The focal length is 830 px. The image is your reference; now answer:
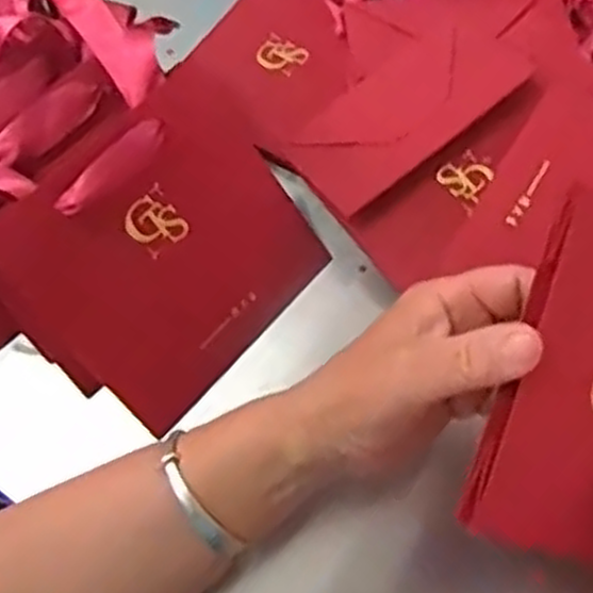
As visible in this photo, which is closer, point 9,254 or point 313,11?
point 9,254

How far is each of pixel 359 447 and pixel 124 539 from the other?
0.109 meters

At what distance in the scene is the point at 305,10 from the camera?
559 mm

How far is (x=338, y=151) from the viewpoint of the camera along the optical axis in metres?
0.465

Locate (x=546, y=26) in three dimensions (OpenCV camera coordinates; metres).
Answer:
(0.156, -0.169, 0.499)

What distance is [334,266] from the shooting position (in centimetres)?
48.2

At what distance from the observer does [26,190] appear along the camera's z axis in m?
0.380

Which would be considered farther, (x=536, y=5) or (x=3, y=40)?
(x=536, y=5)

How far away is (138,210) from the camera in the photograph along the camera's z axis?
41.3 cm

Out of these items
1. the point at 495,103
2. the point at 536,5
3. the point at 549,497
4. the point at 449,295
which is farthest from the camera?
the point at 536,5

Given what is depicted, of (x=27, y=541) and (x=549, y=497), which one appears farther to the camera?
(x=27, y=541)

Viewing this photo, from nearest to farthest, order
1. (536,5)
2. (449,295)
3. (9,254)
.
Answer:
(449,295) < (9,254) < (536,5)

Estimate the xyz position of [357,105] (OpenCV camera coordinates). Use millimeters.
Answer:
(35, -112, 475)

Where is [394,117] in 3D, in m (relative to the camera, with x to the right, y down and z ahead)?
(0.056, -0.102, 0.464)

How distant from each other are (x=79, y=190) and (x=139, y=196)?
0.107 ft

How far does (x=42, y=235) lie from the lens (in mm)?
395

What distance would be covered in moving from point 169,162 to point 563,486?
0.237 meters

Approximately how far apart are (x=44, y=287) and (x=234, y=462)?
0.435ft

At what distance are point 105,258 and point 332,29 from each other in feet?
0.777

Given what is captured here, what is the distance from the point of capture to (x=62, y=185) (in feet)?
1.269

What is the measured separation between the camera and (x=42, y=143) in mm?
404

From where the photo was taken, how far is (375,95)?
473 millimetres

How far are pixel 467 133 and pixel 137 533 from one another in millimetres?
272
